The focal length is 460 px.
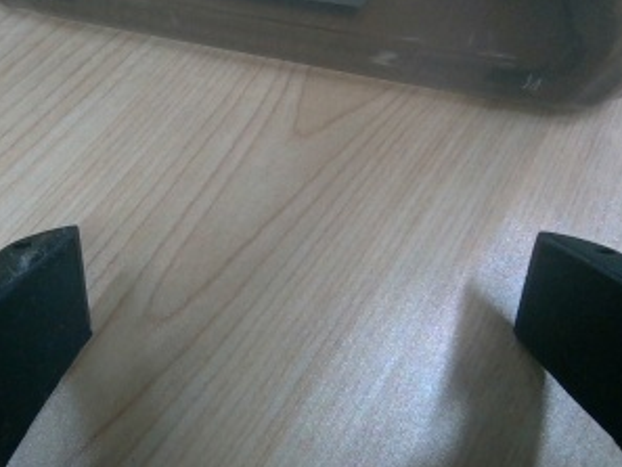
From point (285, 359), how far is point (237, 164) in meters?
0.049

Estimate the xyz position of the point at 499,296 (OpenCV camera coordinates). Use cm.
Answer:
(4.1, 1.4, 10.6)

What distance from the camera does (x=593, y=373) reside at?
0.253ft

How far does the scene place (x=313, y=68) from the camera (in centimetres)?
12.9

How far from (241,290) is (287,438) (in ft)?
0.103

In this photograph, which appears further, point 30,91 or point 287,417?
point 30,91

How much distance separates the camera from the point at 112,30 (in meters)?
0.128

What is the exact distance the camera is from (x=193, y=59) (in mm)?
126

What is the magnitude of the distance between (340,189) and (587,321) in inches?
2.24

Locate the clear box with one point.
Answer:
(401, 30)

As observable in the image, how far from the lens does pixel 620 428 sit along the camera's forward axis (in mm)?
74

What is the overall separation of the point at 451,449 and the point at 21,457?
3.24 inches

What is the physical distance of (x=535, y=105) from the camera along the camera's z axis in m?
0.131

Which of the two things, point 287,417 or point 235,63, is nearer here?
point 287,417

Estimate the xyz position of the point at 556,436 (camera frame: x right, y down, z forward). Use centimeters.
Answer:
(4.8, 4.0, 9.5)

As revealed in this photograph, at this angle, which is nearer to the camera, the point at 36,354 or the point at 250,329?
the point at 36,354

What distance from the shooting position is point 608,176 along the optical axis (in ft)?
0.404

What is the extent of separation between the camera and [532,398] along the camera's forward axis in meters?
0.097
